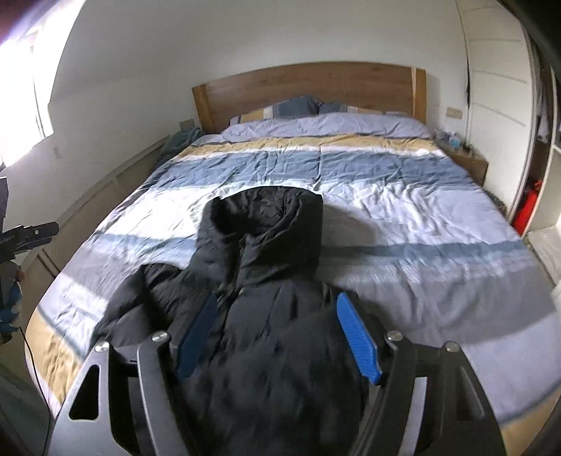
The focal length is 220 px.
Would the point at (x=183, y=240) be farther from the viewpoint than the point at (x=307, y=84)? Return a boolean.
False
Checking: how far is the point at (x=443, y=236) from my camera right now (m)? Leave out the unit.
0.418
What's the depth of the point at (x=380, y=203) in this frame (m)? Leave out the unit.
0.559
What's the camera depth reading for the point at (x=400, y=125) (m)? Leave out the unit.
1.012
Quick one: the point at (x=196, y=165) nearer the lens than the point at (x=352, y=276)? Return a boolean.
False
